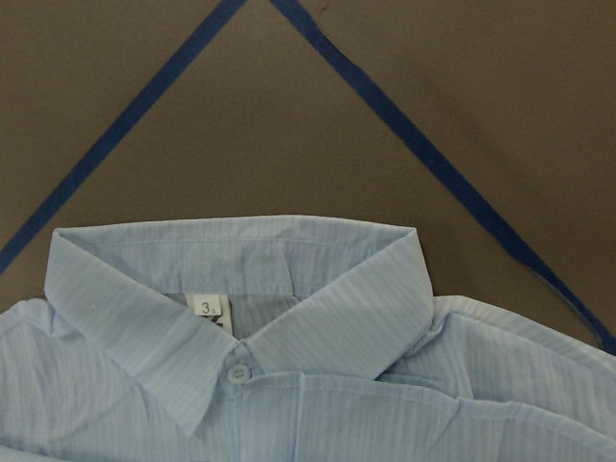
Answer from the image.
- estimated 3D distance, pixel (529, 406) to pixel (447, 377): 42 millimetres
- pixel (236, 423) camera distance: 247 millimetres
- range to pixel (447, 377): 230 millimetres
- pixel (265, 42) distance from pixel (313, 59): 27 millimetres
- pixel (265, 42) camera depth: 233 millimetres
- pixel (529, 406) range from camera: 224 millimetres
